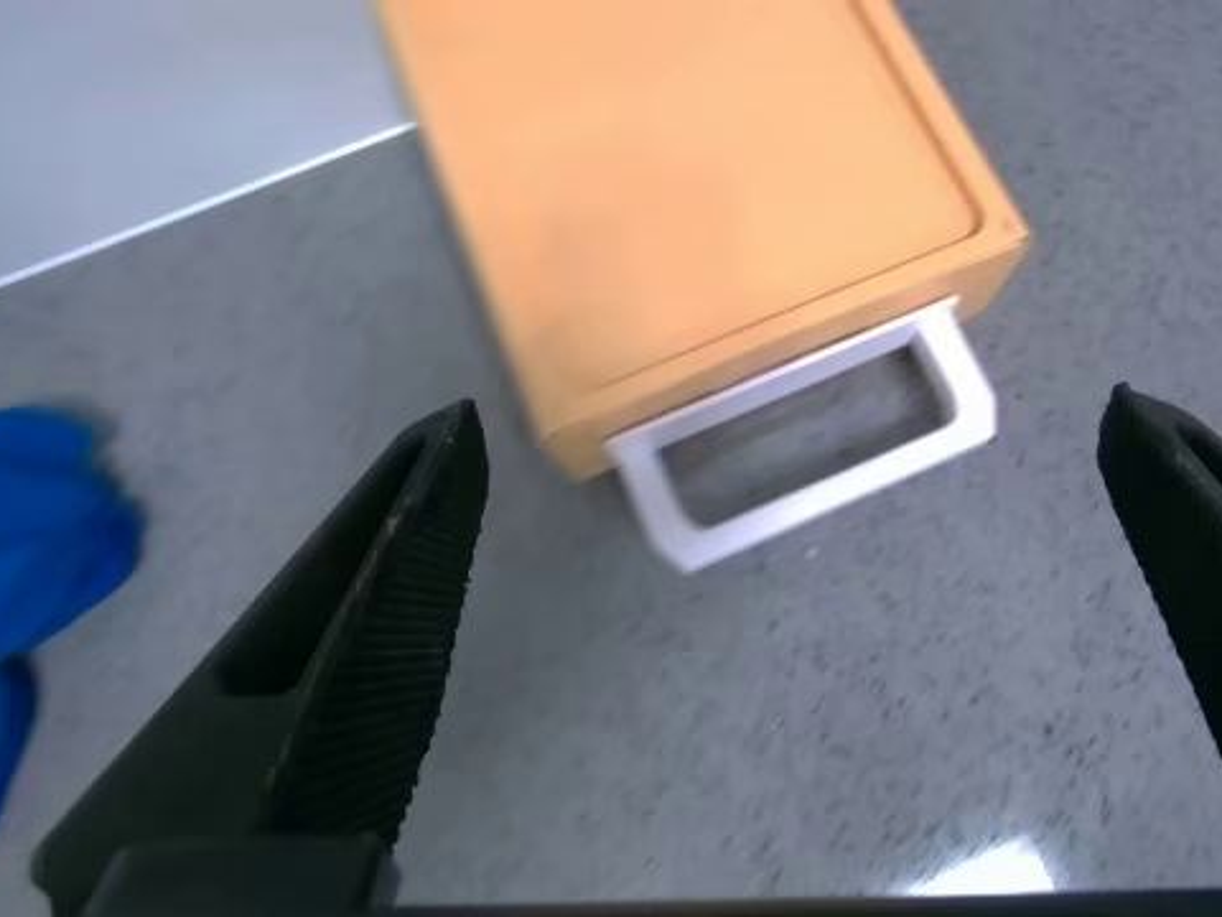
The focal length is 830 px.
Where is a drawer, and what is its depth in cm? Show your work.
Pixel: (691, 177)
Edge pixels: (484, 306), (960, 118)
Size in the image = sqrt((960 - 484)^2 + (306 - 118)^2) = 512 px
Real size: about 19.7 cm
Distance = focal length * real size / size in the image = 830 * 19.7 / 512 = 31.9 cm
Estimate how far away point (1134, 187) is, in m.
0.395
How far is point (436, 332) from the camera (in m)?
0.381
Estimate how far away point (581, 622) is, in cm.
34.6
